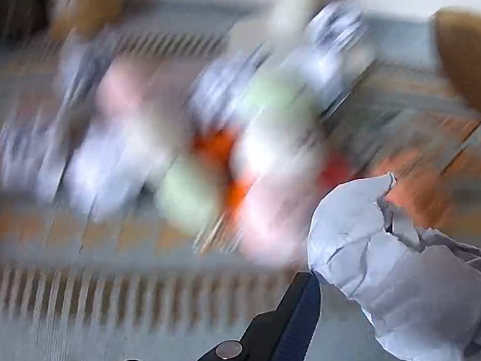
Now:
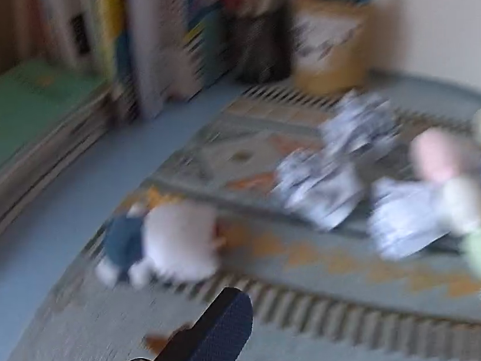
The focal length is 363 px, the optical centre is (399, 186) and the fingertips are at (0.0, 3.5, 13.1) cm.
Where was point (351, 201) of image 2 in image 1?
[59, 159]
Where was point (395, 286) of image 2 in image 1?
[105, 248]
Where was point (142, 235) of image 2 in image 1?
out of view
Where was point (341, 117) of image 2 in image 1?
[70, 61]
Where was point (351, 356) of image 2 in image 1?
[70, 337]
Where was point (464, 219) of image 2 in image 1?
[150, 159]
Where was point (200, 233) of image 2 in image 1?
out of view
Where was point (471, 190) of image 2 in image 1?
[161, 124]
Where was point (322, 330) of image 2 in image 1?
[46, 311]
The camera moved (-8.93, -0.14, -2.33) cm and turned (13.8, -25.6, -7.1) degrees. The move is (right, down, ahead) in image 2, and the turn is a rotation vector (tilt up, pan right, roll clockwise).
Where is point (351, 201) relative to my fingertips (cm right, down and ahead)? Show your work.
Same point in image 1: (59, 159)
Lens distortion: too large to triangulate
Estimated depth ≈ 24.6 cm
Right of the camera = (x − centre x) × depth ÷ focal length = (351 − 399) × 24.6 ÷ 363 = -3.3 cm
Down from the camera = (y − centre y) × depth ÷ focal length = (201 − 186) × 24.6 ÷ 363 = 1.0 cm
Offset = (right, down, depth) − fingertips = (-3.3, 1.0, 24.6) − (0.0, 3.5, 13.1) = (-3.3, -2.5, 11.5) cm
Would closing now pinch that exact spot? no
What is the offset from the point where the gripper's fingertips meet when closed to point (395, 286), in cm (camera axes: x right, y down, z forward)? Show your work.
Same point in image 1: (105, 248)
Lens distortion: too large to triangulate
Estimated depth ≈ 22.5 cm
Right of the camera ≈ -0.3 cm
Down from the camera ≈ 6.4 cm
Offset = (right, down, depth) − fingertips = (-0.3, 6.4, 22.5) − (0.0, 3.5, 13.1) = (-0.3, 2.9, 9.4) cm
Would closing now pinch that exact spot? no
